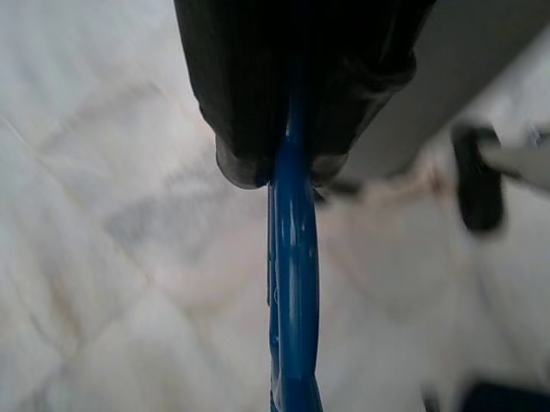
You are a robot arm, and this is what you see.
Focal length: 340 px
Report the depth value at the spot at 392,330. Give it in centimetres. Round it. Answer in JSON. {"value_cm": 57}
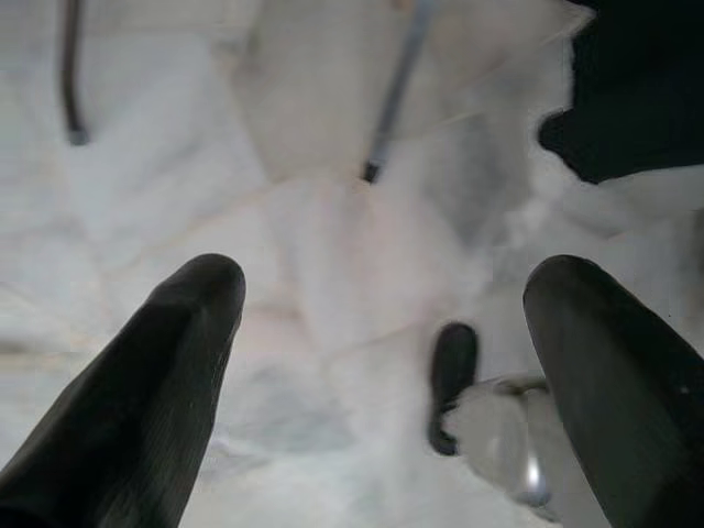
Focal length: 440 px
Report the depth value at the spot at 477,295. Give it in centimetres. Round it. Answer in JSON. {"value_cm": 65}
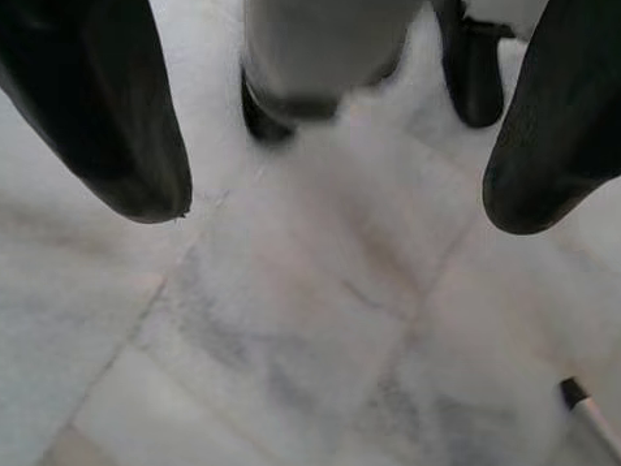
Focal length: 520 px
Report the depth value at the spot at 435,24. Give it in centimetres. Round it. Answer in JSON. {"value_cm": 63}
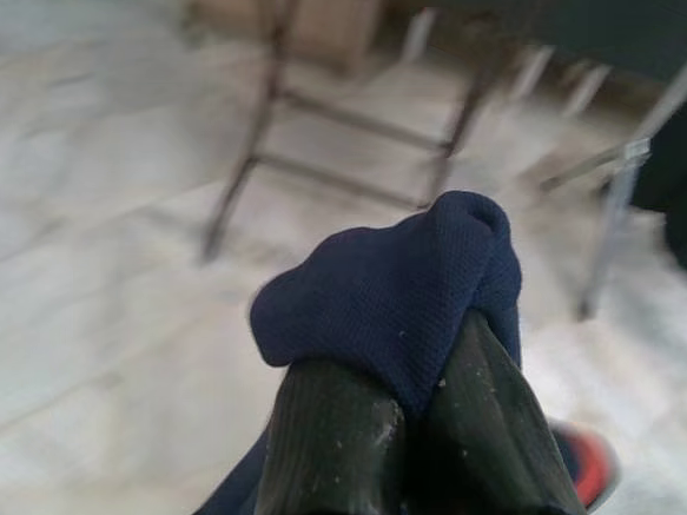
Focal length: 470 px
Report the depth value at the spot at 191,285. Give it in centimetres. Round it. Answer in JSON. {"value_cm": 88}
